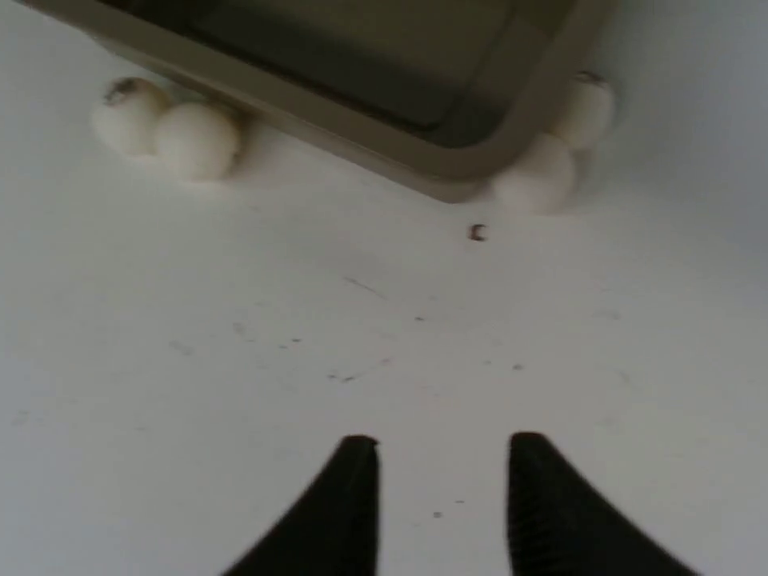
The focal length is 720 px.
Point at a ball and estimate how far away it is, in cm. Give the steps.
Position in the image: (197, 129)
Endpoints: (155, 142), (241, 142)
Apparent span = 241 − 155 = 86 px
Actual span ≈ 4.3 cm
Distance from the camera = focal length × actual span / apparent span = 720 × 4.3 / 86 = 36.0 cm
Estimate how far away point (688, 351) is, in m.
0.345
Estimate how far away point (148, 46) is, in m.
0.313
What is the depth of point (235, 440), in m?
0.341
